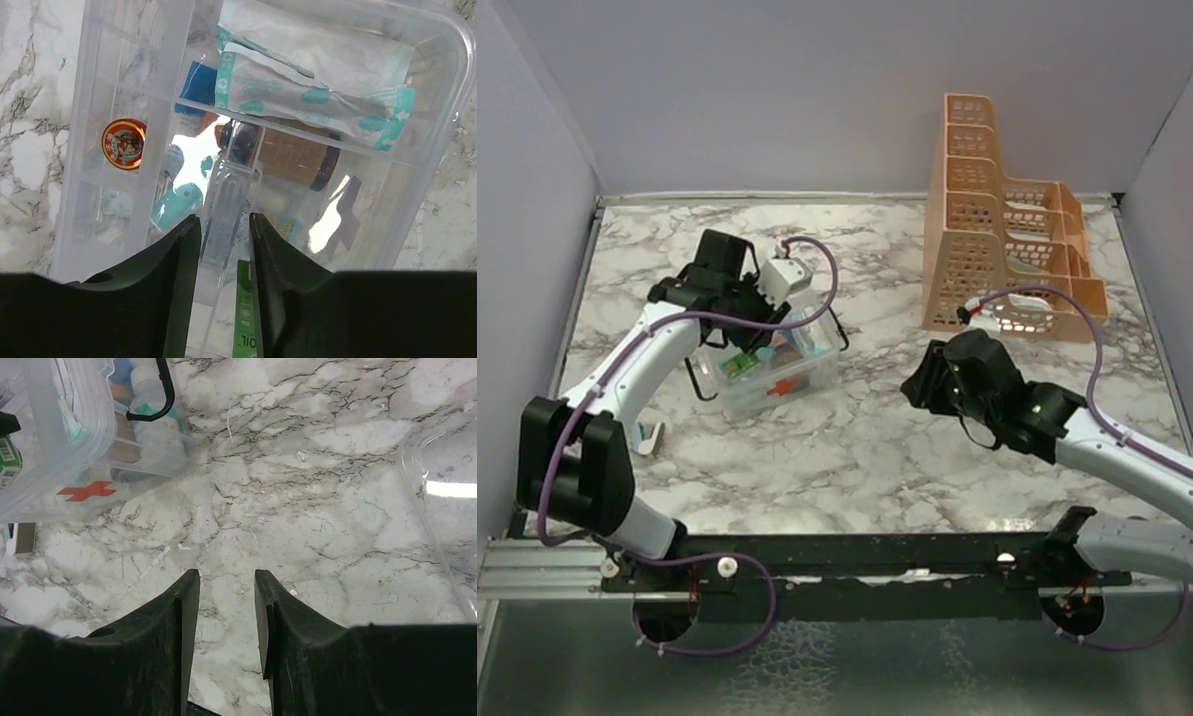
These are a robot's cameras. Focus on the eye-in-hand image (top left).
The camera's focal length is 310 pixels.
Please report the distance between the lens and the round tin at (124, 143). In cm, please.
15.0 centimeters

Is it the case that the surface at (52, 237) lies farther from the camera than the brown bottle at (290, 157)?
yes

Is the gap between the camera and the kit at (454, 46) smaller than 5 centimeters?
no

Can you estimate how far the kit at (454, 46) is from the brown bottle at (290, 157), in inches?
5.1 inches

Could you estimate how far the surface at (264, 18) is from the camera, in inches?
5.1 inches

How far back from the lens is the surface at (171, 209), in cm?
27.7 centimeters

